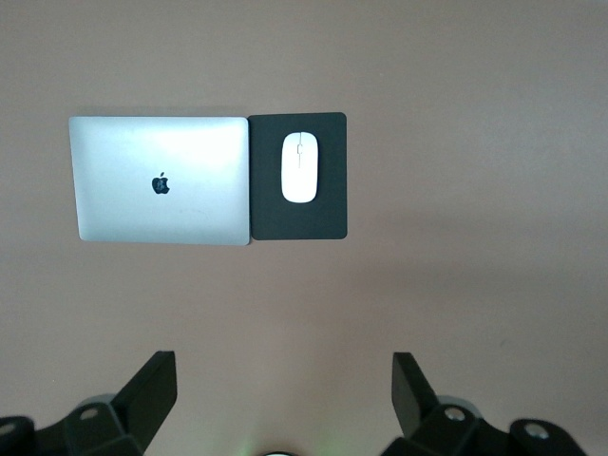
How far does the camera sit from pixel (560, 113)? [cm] 57.8 cm
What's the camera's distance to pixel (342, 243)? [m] 0.632 m
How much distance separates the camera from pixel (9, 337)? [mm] 693 mm
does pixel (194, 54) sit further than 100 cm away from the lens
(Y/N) N
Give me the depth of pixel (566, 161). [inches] 23.2 in
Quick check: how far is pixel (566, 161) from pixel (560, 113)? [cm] 7.8 cm
